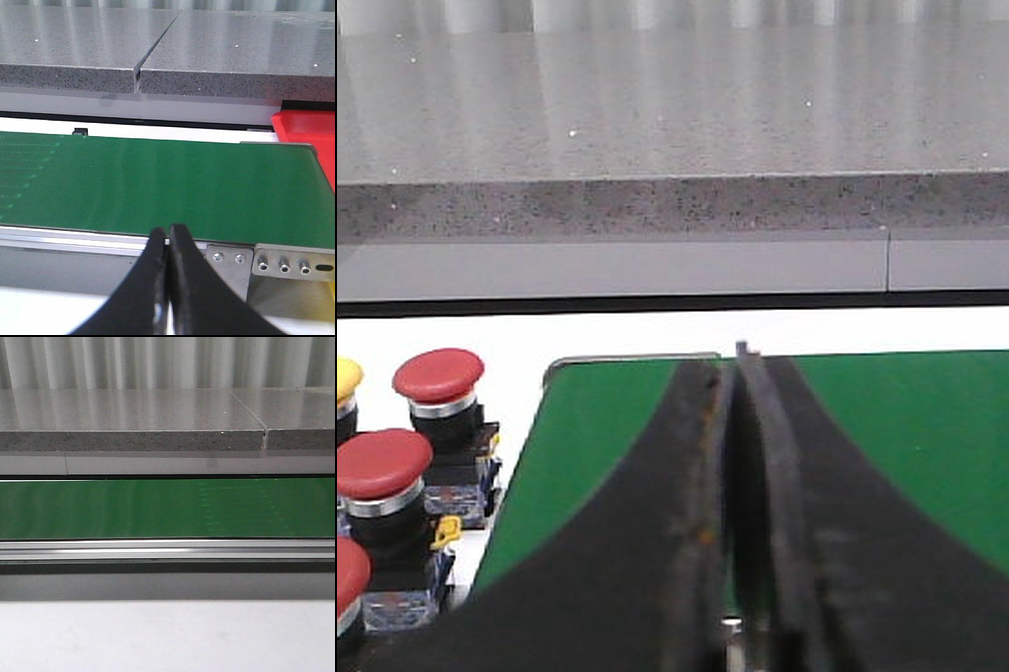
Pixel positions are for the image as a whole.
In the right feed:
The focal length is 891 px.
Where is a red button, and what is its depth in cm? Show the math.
Position in the image: (438, 374)
Opposite edges: (394, 377), (479, 377)
Apparent span = 479 - 394 = 85 px
True span ≈ 3.6 cm
Depth = focal length × true span / apparent span = 891 × 3.6 / 85 = 37.7 cm
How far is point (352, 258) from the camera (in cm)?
60.3
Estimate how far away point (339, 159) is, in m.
0.626
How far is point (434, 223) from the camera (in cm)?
58.9
